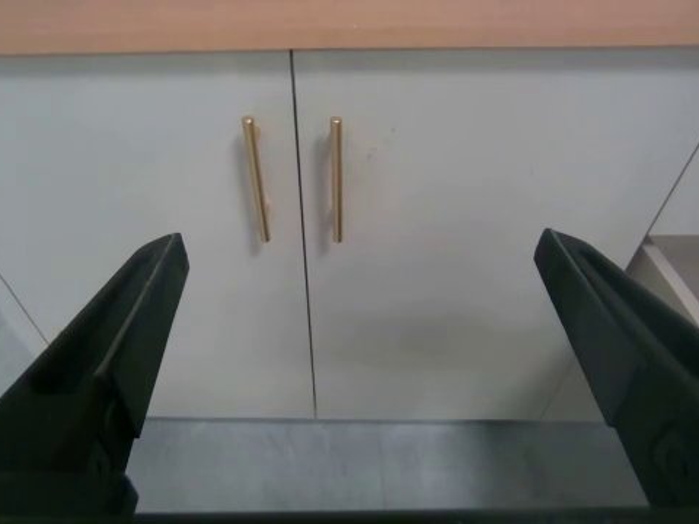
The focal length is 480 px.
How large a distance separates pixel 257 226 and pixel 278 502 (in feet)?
1.85

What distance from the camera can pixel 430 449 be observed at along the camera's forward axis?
0.89 metres

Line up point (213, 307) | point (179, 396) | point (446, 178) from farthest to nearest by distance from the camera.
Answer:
point (179, 396)
point (213, 307)
point (446, 178)

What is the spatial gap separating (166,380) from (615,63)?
66.9 centimetres

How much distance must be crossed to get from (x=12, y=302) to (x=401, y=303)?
475mm

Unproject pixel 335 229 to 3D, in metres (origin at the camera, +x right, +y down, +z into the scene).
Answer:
(-0.015, -0.033, 0.468)

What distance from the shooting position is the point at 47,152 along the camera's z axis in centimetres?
41.2

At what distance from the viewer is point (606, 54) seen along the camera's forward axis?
377 mm

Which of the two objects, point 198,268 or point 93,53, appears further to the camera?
point 198,268

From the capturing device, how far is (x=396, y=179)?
1.489 feet

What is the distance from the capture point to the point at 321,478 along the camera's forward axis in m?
0.85

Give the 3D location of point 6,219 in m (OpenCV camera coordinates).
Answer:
(-0.351, -0.044, 0.463)

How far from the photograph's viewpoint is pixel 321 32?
350 mm

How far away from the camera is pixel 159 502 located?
2.632ft

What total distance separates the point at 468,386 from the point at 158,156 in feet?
1.83

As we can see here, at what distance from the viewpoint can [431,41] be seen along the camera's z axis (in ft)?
1.17

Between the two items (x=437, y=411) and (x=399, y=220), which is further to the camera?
(x=437, y=411)

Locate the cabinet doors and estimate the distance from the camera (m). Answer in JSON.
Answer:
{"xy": [294, 252], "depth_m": 0.517}
